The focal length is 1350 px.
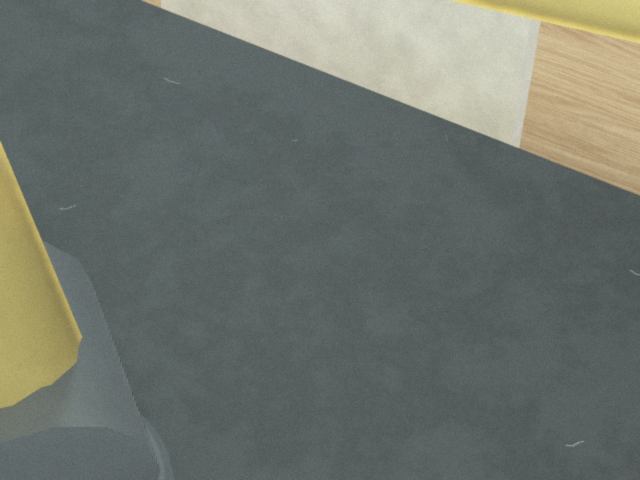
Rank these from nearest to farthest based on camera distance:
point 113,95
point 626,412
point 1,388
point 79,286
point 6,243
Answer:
point 6,243, point 1,388, point 79,286, point 626,412, point 113,95

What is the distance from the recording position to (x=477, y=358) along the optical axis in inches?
28.75

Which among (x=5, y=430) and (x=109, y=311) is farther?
(x=109, y=311)

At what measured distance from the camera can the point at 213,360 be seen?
72.5 centimetres

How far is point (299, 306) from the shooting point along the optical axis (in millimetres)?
753

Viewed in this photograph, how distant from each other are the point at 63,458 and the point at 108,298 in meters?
0.231

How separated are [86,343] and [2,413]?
5.4 centimetres

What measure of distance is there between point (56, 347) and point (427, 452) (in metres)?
0.233

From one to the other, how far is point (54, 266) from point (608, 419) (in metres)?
0.301

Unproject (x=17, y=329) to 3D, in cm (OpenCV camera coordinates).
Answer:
(-11.2, 3.3, 50.1)

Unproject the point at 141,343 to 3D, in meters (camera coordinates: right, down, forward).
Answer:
(-0.097, 0.056, 0.732)

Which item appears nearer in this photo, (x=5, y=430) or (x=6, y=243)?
(x=6, y=243)

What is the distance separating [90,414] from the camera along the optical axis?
528mm

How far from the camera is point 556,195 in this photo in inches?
32.26

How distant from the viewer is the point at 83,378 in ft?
1.776

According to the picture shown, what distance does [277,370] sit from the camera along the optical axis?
722mm

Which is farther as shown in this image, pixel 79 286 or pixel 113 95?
pixel 113 95

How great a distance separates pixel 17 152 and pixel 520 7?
1.762ft

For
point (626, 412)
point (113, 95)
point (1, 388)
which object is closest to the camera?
point (1, 388)

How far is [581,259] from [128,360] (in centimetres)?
26.6

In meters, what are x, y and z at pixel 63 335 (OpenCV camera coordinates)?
(-0.101, 0.037, 0.532)

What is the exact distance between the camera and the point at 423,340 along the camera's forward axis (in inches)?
29.06

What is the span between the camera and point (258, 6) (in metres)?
1.885
